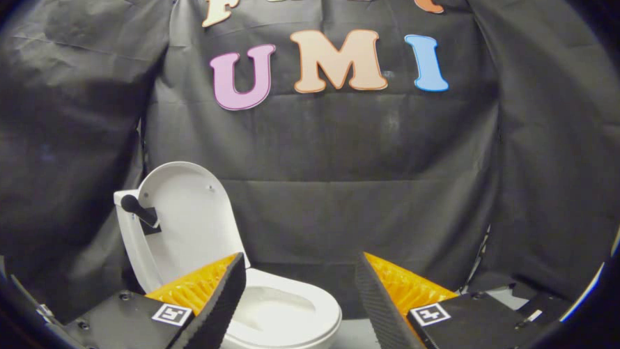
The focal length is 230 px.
[request] Estimate the distance from the camera to the toilet lid at pixel (191,216). No need to be exact. Answer in a sentence.
[reply] It's roughly 580 millimetres from the lens.
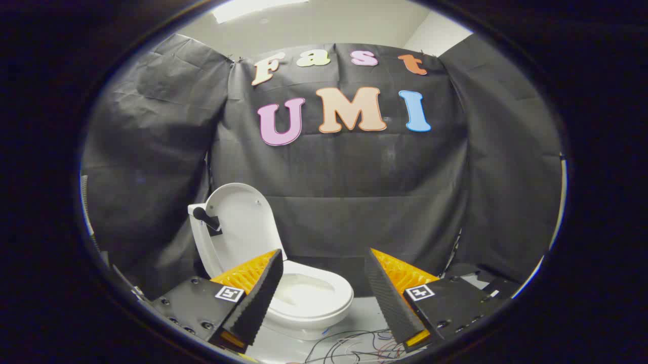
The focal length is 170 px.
[request] Estimate the distance from the camera to point (218,176). No need to be exact. Answer in a sentence.
[reply] It's roughly 872 millimetres from the lens.
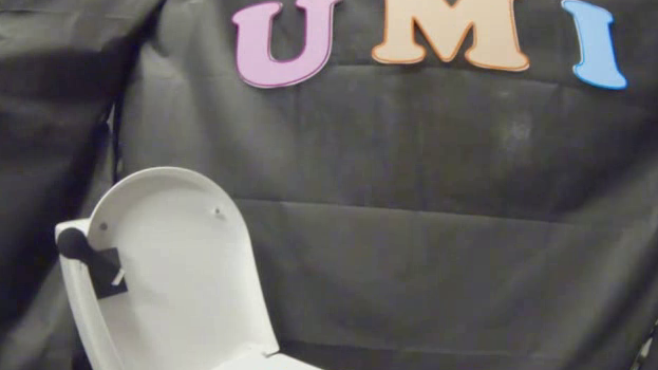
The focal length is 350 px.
[request] Estimate the distance from the camera to the toilet lid at pixel (176,282). No need to be exact. Answer in a sentence.
[reply] It's roughly 522 millimetres from the lens.
